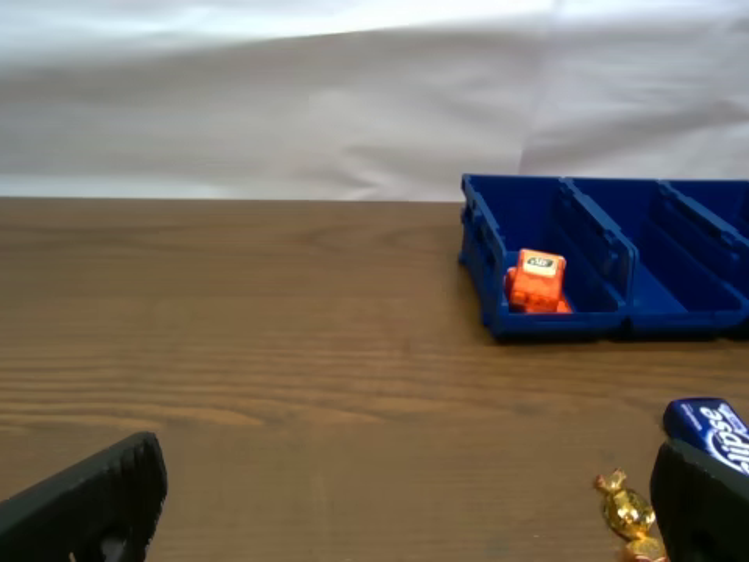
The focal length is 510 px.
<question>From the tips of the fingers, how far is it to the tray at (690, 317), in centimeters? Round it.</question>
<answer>37 cm</answer>
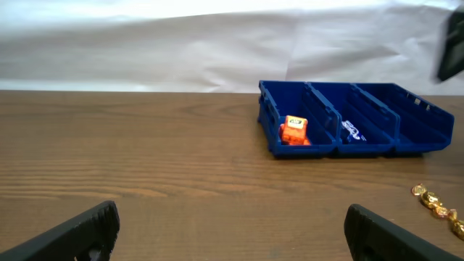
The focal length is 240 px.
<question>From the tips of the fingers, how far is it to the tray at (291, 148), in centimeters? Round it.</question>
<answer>29 cm</answer>
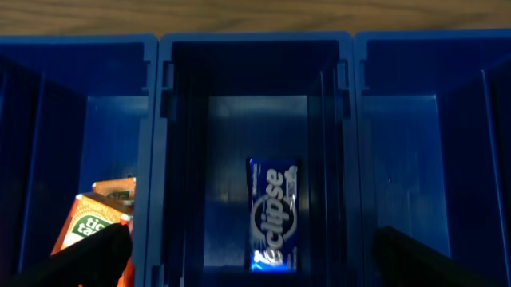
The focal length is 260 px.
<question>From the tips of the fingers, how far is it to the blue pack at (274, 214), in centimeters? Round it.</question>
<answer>8 cm</answer>
